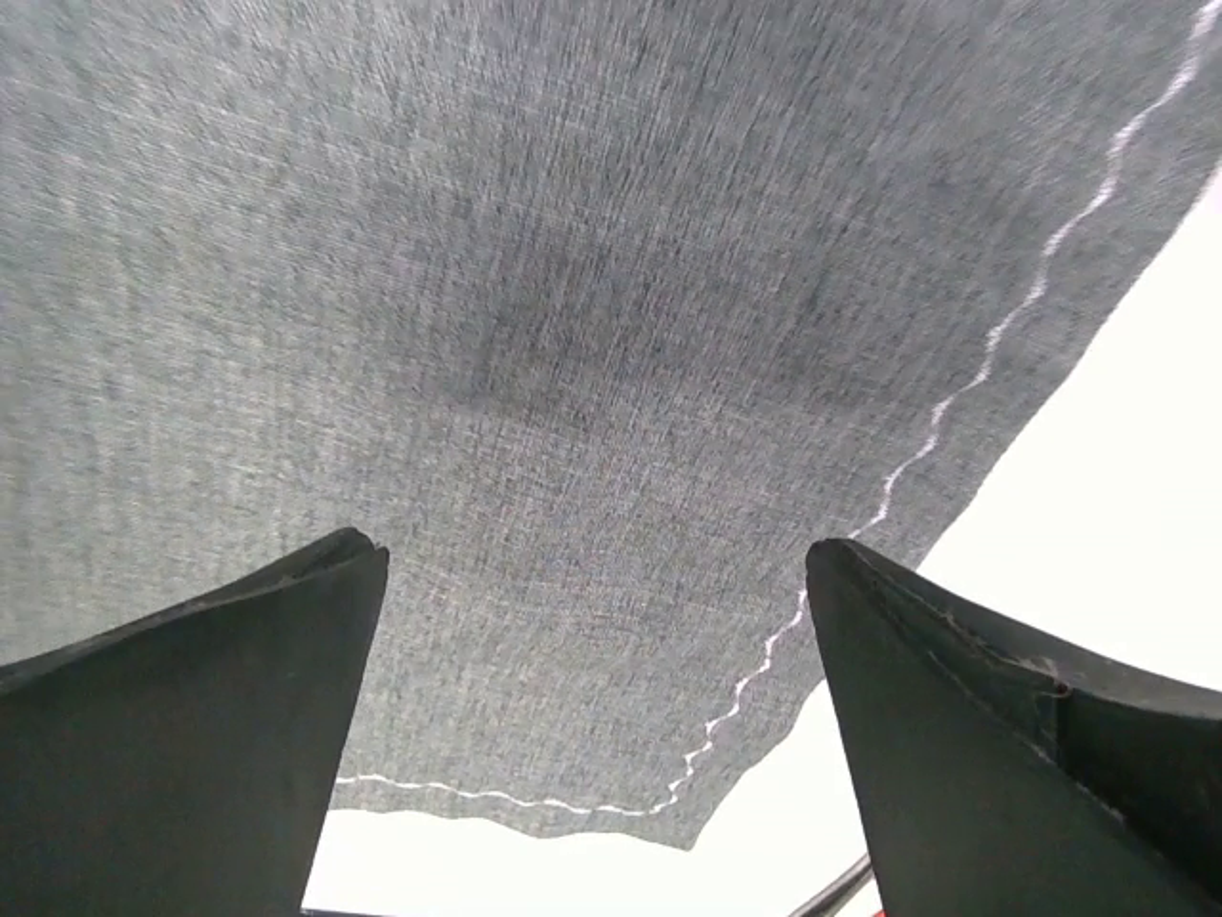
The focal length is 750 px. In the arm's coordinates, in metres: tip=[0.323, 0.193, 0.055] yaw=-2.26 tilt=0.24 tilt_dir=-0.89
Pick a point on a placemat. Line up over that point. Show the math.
Placemat: pixel (571, 287)
Going straight down, the gripper lands at: (588, 428)
Gap right in the image ≈ -0.003 m
Gap up in the image ≈ 0.037 m
Image right, in the arm's axes = (cos(yaw), sin(yaw)) = (cos(-2.26), sin(-2.26)) = (-0.636, -0.772)
Image up, in the arm's axes = (-sin(yaw), cos(yaw)) = (0.772, -0.636)
Move = gap right × image right + gap up × image up = -0.003 × (-0.636, -0.772) + 0.037 × (0.772, -0.636) = (0.030, -0.021) m
Target = tip + move = (0.323, 0.193) + (0.030, -0.021) = (0.353, 0.172) m
Length of the move = √(0.030² + (-0.021)²) = 0.037 m
Lined up before moving (within 0.02 m)? 0.037 ≥ 0.02, so no
